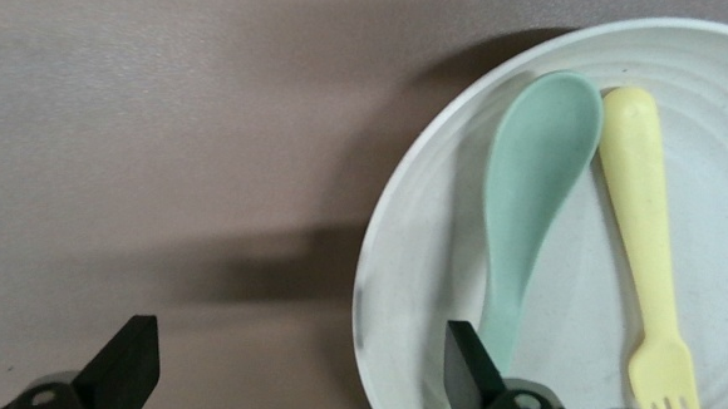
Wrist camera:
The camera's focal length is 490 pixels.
EE-frame delta to the fork at (631,146) - 5 in to the right / 3 in up / 1 in forward
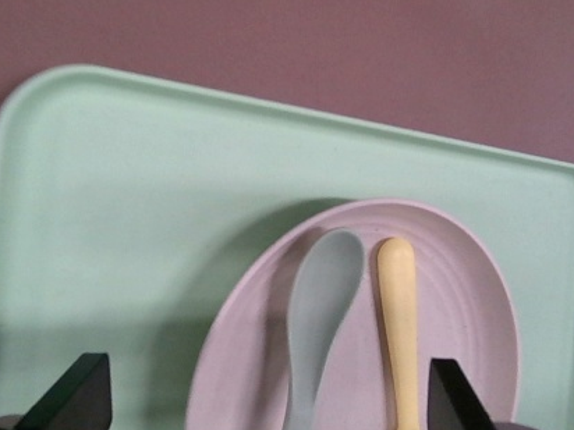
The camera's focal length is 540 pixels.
EE-frame delta to the spoon at (329,276) - 1 in to the right / 0 in up / 4 in forward
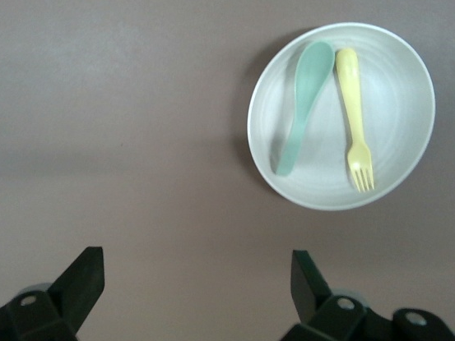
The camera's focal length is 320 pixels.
EE-frame delta to the plate at (395,81) - 8 in to the right / 5 in up / 8 in forward
